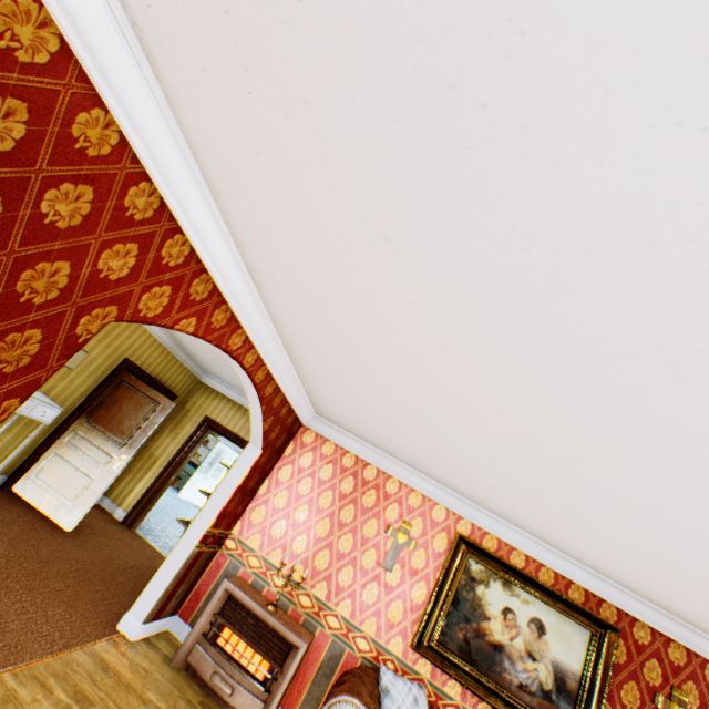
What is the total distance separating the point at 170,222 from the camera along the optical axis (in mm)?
2100

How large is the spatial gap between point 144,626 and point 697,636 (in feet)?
20.1

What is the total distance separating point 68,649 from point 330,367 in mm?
3404

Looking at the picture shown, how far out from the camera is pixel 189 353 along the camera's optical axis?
23.8 feet

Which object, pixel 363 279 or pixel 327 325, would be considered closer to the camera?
pixel 363 279

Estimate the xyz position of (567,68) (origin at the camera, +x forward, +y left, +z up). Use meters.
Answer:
(0.86, -0.52, 0.69)

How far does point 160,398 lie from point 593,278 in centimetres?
643

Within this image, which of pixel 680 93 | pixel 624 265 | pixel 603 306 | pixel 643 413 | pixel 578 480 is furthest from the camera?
pixel 578 480

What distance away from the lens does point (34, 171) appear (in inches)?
57.8

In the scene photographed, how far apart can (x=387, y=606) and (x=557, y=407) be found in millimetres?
3741

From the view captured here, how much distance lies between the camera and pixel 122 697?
302 centimetres

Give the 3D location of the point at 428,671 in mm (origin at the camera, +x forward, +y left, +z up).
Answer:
(4039, -839, -3616)

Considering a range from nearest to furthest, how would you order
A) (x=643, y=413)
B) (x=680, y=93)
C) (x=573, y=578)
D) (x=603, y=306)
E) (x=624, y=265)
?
(x=680, y=93) → (x=624, y=265) → (x=603, y=306) → (x=643, y=413) → (x=573, y=578)

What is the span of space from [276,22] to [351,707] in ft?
13.9

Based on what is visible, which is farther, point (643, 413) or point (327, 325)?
point (327, 325)

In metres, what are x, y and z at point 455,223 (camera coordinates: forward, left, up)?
(1.38, -0.39, 0.51)

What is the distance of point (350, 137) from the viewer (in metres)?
1.32

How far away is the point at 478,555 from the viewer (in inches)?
178

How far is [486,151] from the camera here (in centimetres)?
111

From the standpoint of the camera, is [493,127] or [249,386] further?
[249,386]

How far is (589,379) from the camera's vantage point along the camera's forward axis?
5.51 ft

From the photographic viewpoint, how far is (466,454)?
340 cm

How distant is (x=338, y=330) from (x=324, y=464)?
3.14 m
